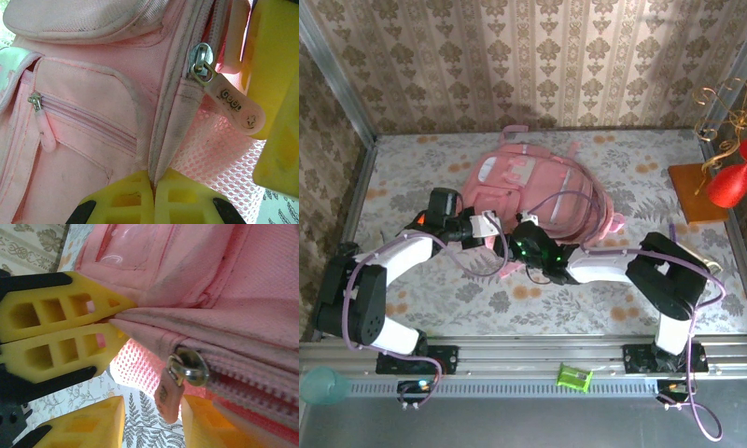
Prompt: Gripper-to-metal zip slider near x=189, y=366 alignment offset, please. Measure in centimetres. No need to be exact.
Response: right by 1 cm, up by 4 cm

